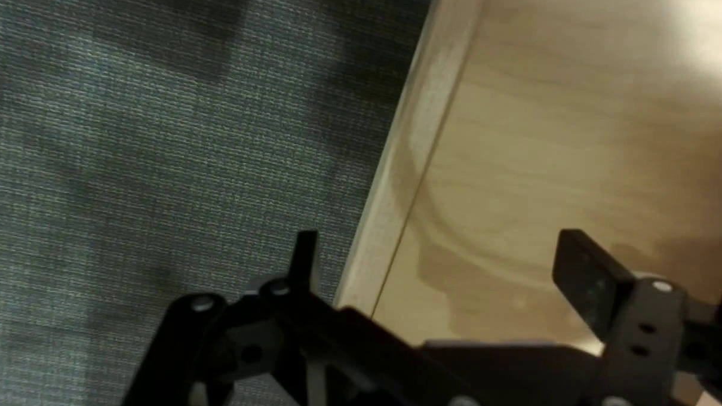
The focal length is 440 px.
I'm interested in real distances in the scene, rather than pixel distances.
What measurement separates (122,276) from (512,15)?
3.217 feet

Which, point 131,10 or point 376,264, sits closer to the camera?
point 376,264

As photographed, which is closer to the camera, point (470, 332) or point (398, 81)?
point (470, 332)

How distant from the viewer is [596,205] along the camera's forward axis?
0.742ft

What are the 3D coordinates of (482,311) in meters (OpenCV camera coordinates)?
(0.067, 0.060, 0.241)

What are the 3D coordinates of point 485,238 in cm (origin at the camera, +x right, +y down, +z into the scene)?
(6.5, 1.8, 22.7)

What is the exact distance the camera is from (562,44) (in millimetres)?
201

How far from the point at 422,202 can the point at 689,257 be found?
151mm

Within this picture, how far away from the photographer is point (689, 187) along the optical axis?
0.740 feet

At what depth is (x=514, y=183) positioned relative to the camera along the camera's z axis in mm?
219

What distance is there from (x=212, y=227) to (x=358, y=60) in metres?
0.462

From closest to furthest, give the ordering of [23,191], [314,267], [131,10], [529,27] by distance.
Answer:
[314,267]
[529,27]
[131,10]
[23,191]

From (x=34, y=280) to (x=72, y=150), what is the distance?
306mm

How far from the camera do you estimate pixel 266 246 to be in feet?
3.144

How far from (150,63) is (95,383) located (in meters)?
0.743

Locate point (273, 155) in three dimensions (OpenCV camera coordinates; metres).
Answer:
(-0.180, -0.098, 0.901)

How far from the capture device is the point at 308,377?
0.322 feet

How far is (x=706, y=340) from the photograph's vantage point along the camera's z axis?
11.2cm

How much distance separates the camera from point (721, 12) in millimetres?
203

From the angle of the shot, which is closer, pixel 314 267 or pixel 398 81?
pixel 314 267

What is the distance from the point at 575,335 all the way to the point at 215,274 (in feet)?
2.781

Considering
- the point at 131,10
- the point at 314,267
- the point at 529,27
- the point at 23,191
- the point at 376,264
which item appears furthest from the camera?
the point at 23,191

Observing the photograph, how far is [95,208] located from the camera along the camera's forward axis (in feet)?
2.938
